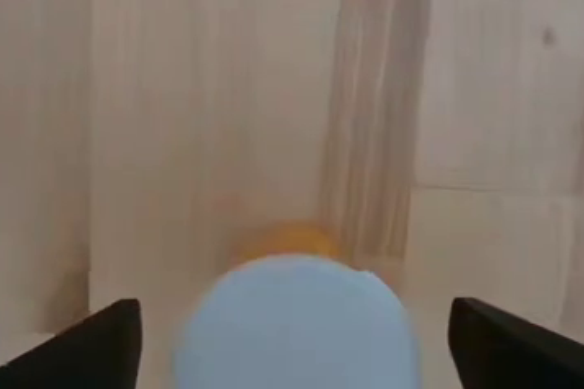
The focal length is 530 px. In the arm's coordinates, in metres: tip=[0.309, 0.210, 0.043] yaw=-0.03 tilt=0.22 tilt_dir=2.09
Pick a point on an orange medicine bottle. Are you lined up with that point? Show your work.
Orange medicine bottle: pixel (293, 371)
Spot straight below the gripper: (293, 318)
Offset right in the picture ≈ 0.000 m
Offset up in the picture ≈ -0.003 m
Picture right, in the arm's axes = (cos(yaw), sin(yaw)) = (cos(-0.03), sin(-0.03)) = (1.000, -0.030)
Picture up, in the arm's axes = (-sin(yaw), cos(yaw)) = (0.030, 1.000)
Move = offset right × picture right + offset up × picture up = 0.000 × (1.000, -0.030) + (-0.003) × (0.030, 1.000) = (0.000, -0.003) m
Goal = tip + move = (0.309, 0.210) + (0.000, -0.003) = (0.309, 0.207) m
Distance to move = √(0.000² + (-0.003)²) = 0.003 m
Lined up (within 0.02 m)? 0.003 < 0.02, so yes
